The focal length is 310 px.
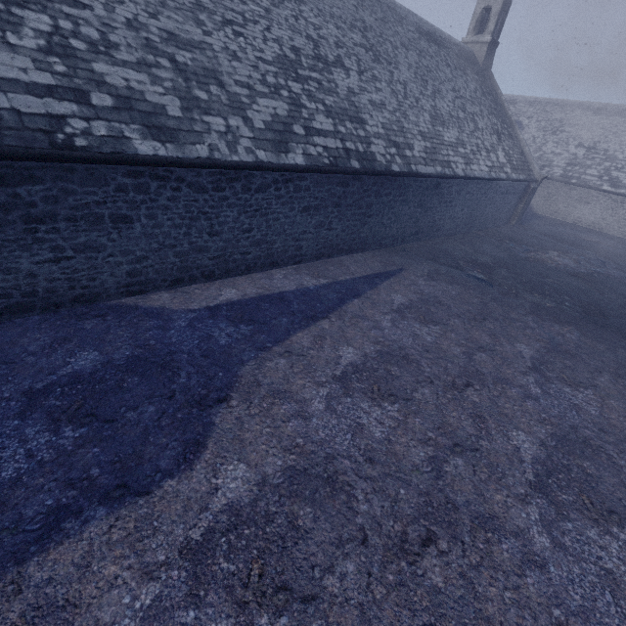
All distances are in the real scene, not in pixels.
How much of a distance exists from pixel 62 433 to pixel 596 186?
1365 inches

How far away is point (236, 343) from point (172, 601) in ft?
12.7

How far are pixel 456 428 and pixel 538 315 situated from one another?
656 centimetres

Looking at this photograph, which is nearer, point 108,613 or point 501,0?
point 108,613

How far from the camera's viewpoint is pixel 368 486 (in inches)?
164

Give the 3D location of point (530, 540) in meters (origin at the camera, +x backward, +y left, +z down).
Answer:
(-3.92, -2.73, 2.85)

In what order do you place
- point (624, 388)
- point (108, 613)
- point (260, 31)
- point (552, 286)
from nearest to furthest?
point (108, 613)
point (624, 388)
point (260, 31)
point (552, 286)

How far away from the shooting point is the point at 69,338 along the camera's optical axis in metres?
5.55

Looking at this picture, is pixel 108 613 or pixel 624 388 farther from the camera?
pixel 624 388

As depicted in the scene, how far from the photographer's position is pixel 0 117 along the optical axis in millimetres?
4570

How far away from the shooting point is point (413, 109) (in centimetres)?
1257

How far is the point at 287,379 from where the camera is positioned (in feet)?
18.3

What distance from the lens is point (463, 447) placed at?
495cm

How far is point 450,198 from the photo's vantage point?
560 inches

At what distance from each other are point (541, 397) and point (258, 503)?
19.3ft

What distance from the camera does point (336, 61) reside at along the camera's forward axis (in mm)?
10406

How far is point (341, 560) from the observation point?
3.41 meters

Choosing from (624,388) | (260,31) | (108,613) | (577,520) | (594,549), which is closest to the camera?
(108,613)

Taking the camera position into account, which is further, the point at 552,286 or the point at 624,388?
the point at 552,286

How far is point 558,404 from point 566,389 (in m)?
0.71

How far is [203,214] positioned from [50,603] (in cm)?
646

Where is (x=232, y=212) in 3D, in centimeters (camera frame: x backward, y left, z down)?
(-752, 194, -241)

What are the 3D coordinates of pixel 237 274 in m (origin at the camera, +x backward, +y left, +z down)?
(-8.52, 2.06, -1.05)
